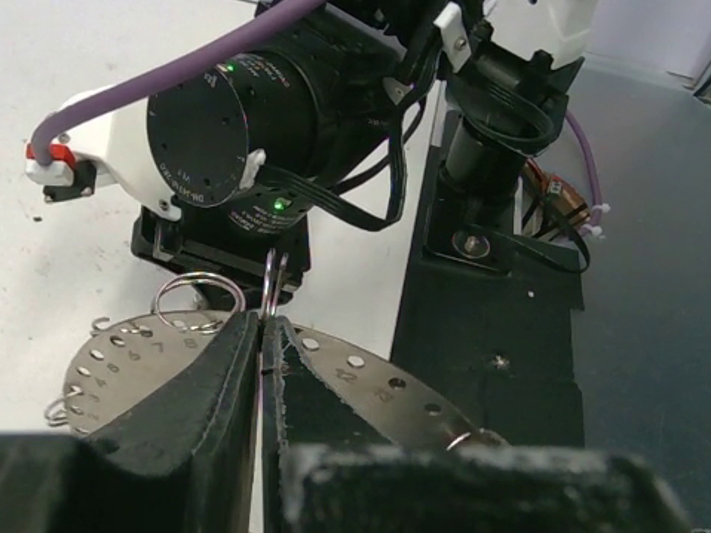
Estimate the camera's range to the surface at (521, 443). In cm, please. 42.3cm
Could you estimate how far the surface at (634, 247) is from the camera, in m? 0.568m
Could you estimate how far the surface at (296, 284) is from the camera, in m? 0.366m
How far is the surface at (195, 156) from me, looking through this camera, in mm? 236mm
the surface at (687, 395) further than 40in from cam No
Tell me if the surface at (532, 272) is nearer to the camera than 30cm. No
